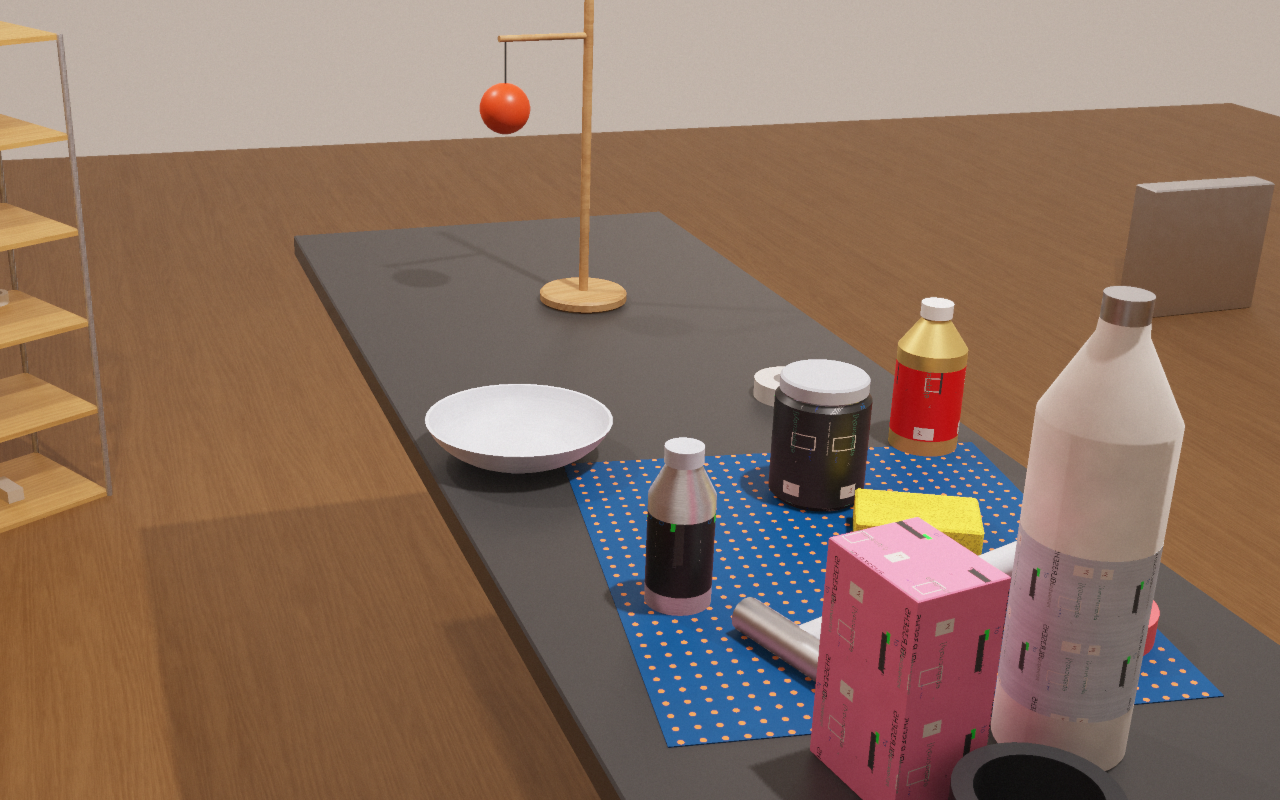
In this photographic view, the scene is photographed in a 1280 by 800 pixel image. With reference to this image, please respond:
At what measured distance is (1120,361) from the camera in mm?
891

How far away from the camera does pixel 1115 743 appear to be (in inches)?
38.31

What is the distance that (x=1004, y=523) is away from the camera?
1307mm

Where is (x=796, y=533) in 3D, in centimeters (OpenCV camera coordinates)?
(13.2, 11.3, 127.6)

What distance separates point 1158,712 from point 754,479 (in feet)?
1.444

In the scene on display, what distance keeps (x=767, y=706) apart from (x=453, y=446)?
0.424 meters

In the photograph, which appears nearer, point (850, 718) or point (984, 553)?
point (850, 718)

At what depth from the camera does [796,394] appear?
128.5cm

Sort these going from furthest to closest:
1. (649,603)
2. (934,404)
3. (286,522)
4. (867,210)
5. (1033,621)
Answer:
(867,210), (286,522), (934,404), (649,603), (1033,621)

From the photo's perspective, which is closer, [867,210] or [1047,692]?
[1047,692]

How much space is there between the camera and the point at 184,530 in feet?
8.808

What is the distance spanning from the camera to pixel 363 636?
237.4 centimetres

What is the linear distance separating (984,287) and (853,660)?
339.0 centimetres

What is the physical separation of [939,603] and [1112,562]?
0.410 ft

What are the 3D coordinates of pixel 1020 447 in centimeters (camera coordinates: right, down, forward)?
(79.5, 9.9, 315.5)

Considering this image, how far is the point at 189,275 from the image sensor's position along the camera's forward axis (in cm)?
404.2

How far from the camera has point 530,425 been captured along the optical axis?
1453 millimetres
